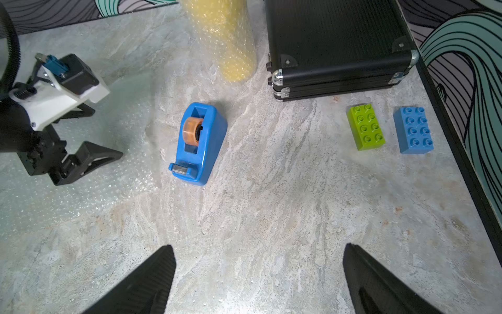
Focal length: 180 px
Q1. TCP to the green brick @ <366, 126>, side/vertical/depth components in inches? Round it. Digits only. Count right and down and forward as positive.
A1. [7, 0, 8]

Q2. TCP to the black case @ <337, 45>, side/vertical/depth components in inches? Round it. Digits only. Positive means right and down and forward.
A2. [5, -4, 10]

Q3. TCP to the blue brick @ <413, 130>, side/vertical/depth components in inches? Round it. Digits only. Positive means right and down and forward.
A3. [9, 0, 7]

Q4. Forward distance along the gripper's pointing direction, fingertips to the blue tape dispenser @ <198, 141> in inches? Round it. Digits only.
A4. 8

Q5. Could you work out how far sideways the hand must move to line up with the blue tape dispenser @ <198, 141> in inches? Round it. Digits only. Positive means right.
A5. -4

